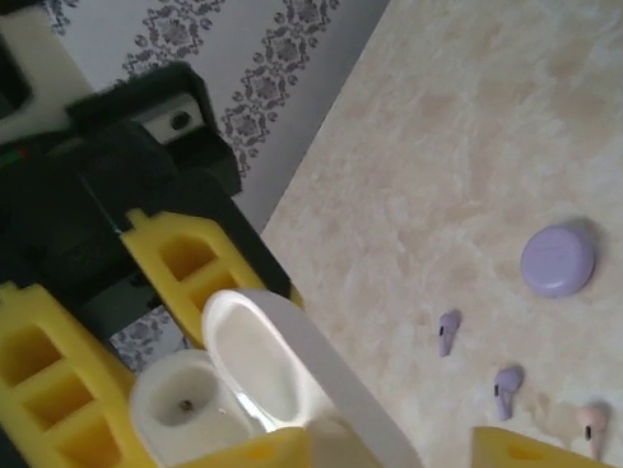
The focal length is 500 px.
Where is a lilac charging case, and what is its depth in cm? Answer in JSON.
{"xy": [558, 256], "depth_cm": 32.3}
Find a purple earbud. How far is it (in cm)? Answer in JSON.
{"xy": [451, 320], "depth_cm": 39.2}
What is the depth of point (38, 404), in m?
0.098
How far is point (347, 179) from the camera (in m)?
0.593
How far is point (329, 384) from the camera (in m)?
0.089
